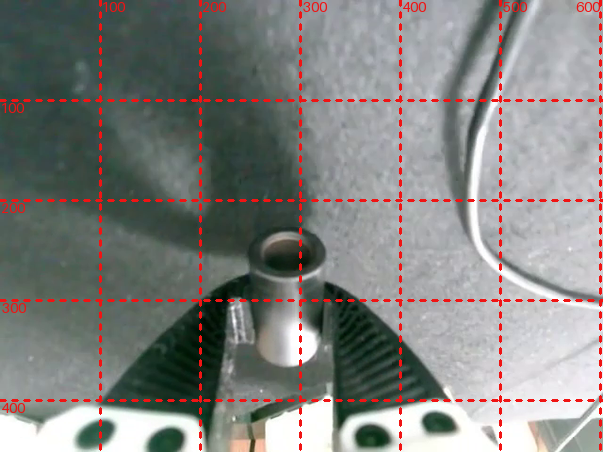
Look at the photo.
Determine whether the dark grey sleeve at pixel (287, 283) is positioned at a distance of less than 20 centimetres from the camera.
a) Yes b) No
a) Yes
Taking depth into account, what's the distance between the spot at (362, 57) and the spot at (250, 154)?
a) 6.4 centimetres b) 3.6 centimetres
b) 3.6 centimetres
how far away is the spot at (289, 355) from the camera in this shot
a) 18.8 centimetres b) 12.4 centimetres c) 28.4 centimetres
b) 12.4 centimetres
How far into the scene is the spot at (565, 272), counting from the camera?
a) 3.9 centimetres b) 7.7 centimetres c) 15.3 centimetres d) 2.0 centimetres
c) 15.3 centimetres
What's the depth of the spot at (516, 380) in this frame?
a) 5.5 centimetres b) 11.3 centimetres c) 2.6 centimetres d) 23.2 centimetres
d) 23.2 centimetres
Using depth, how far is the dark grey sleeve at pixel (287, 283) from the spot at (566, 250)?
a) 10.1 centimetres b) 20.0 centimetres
a) 10.1 centimetres
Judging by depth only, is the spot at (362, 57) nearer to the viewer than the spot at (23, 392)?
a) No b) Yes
b) Yes
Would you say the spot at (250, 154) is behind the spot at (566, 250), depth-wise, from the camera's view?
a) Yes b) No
b) No
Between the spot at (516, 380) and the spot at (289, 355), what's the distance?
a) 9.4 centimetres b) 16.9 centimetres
b) 16.9 centimetres
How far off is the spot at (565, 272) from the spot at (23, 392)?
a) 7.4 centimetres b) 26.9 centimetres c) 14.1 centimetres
b) 26.9 centimetres
